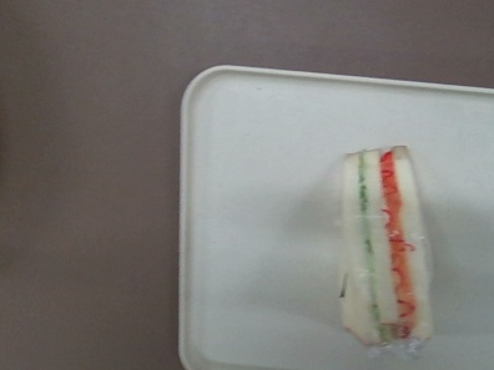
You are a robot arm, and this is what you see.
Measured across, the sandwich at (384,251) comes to 0.055 meters.
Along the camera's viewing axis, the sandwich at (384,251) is 0.310 meters out.
